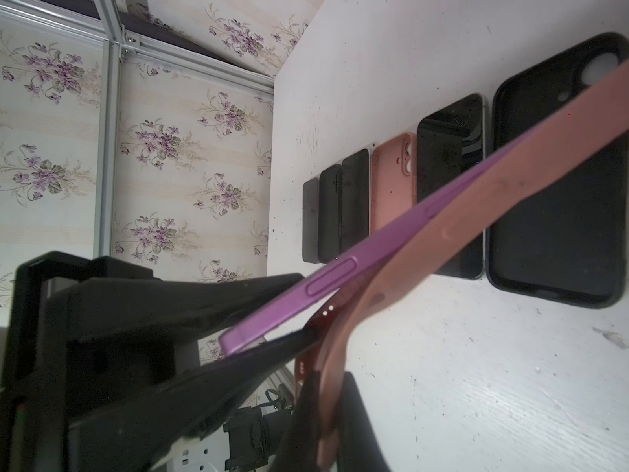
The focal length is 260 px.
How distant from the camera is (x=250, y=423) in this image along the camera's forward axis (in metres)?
0.468

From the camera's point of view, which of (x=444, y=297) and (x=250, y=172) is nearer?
(x=444, y=297)

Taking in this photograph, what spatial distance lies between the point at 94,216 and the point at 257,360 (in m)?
0.756

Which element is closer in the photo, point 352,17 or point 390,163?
point 390,163

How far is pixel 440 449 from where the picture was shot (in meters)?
0.245

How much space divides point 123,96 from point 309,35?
1.588ft

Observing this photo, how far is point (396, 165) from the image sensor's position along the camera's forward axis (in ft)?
1.004

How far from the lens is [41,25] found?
0.605m

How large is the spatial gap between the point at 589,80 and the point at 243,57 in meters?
0.785

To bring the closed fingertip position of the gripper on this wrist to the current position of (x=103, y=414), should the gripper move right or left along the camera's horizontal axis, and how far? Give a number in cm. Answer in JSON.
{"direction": "left", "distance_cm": 6.7}

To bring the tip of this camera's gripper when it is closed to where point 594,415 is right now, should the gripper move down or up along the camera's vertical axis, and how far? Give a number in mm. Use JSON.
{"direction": "down", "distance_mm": 51}

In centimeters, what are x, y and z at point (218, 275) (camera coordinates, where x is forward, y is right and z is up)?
(77.7, -27.3, -10.6)

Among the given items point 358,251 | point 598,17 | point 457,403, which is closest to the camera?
point 358,251

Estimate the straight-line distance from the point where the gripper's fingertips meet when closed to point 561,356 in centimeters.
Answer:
17.5

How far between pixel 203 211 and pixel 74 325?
71.2 centimetres

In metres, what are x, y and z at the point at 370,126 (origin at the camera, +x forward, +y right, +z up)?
(0.358, 0.078, 0.140)

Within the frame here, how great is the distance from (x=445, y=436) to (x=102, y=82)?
2.982 ft

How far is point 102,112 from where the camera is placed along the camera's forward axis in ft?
2.092

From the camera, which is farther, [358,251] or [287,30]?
[287,30]

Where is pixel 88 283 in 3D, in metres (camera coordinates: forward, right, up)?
(0.097, -0.080, -0.015)

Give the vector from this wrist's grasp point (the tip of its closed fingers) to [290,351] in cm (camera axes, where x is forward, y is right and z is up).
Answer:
(0.1, -1.2, 1.1)

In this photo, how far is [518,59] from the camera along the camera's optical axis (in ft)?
0.639

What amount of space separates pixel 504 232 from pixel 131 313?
23.5cm

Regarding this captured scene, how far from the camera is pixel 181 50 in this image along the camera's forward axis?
2.293 feet

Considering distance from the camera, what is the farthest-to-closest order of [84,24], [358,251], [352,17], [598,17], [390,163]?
[84,24] → [352,17] → [390,163] → [598,17] → [358,251]

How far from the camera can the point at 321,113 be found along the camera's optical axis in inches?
19.37

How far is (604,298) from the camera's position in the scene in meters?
0.147
